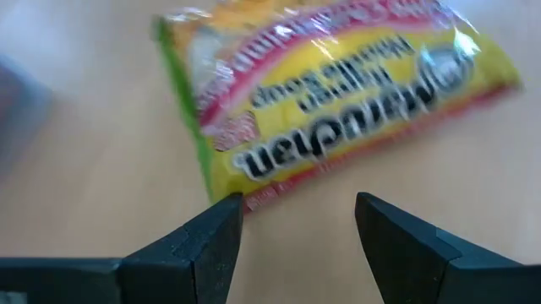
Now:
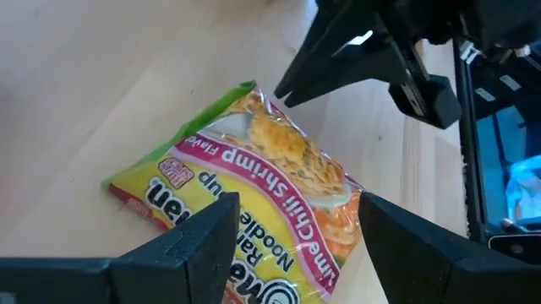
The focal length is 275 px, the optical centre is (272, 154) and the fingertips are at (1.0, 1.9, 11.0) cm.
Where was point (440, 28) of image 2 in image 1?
out of view
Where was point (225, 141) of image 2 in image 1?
[224, 61]
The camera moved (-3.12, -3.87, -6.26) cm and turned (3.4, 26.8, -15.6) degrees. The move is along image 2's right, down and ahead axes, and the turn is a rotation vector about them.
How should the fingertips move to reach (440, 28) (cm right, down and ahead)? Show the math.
In image 1: out of view, so can't triangulate
Estimated depth ≈ 17.2 cm
Right of the camera ≈ 10.7 cm
Down from the camera ≈ -8.0 cm
Offset = (right, down, depth) - fingertips = (10.7, -8.0, 17.2) - (1.0, 1.9, 11.0) = (9.7, -9.9, 6.2) cm
Between the fingers? no
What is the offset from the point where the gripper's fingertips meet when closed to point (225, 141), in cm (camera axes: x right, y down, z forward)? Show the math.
In image 1: (224, 61)
Lens distortion: small
With the camera's turn undone = (224, 61) rotated by (-3.4, -26.8, 15.6) degrees = (105, 32)
Disparity in x = 105 - 225 = -120 px
Pixels from centre = 105 - 272 = -167 px
Depth = (focal length * move right - pixels from centre * move ahead) / disparity = (275 * (-3.12) - (-167) * (-6.26)) / (-120) = (-858 - 1045.42) / (-120) = -1903.42 / (-120) = 15.9 cm
Right of the camera = (x - centre x) * depth / focal length = (225 - 272) * 15.9 / 275 = -2.7 cm
Down from the camera = (y - centre y) * depth / focal length = (141 - 154) * 15.9 / 275 = -0.8 cm
Offset = (right, down, depth) - fingertips = (-2.7, -0.8, 15.9) - (1.0, 1.9, 11.0) = (-3.7, -2.7, 4.9) cm
Between the fingers? no
